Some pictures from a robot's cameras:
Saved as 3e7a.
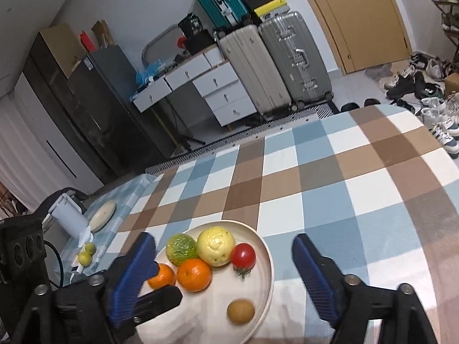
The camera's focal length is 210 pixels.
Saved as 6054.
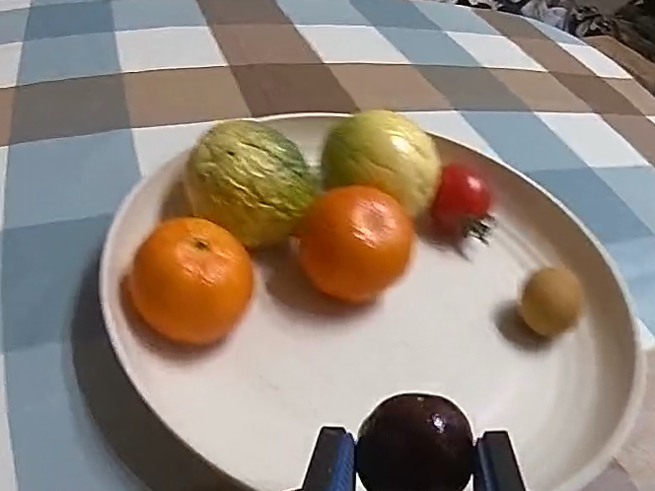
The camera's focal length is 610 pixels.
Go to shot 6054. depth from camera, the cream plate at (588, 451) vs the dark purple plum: farther
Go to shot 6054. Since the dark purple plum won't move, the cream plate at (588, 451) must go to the left in the image to meet it.
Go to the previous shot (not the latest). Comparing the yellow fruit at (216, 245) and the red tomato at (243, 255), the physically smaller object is the red tomato.
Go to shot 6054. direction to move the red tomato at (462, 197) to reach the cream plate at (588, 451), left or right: right
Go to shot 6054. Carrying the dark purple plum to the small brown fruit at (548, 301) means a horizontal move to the right in the frame.
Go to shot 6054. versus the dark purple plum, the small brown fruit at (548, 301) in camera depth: farther
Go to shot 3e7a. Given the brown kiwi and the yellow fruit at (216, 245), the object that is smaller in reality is the brown kiwi.
